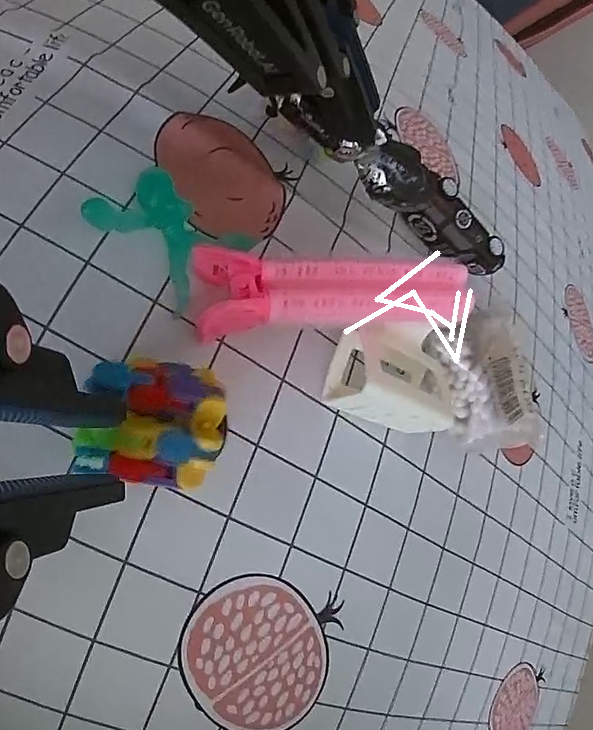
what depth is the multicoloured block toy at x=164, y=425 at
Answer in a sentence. The camera is separated from the multicoloured block toy at x=164, y=425 by 12.5 cm.
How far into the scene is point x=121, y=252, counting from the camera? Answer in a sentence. Along the camera's viewing axis, point x=121, y=252 is 17.0 cm out.
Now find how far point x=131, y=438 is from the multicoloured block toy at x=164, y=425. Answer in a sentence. The Euclidean distance from the multicoloured block toy at x=164, y=425 to point x=131, y=438 measures 0.9 cm.
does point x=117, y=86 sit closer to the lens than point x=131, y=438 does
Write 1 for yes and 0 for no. 0
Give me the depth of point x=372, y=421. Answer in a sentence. The estimated depth of point x=372, y=421 from the camera is 21.1 cm.
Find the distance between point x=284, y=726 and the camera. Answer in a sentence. From the viewpoint of this photo, point x=284, y=726 is 15.6 cm away.
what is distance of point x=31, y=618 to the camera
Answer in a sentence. Seen from the camera, point x=31, y=618 lies at a depth of 12.0 cm.
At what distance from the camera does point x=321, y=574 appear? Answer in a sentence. The distance from the camera to point x=321, y=574 is 18.3 cm.
